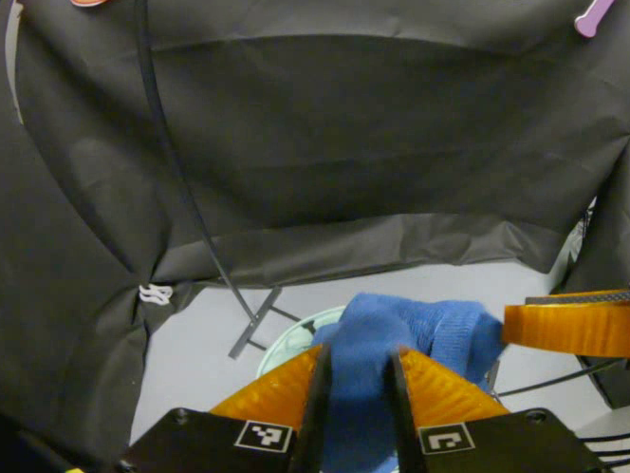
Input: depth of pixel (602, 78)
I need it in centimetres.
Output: 37.8 centimetres
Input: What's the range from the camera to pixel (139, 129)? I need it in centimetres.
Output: 55.7 centimetres
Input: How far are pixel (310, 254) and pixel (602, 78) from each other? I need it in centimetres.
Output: 106.7 centimetres
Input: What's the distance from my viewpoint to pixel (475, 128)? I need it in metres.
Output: 0.582 metres
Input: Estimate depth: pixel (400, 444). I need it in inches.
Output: 2.7 inches
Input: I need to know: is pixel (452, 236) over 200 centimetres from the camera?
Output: no
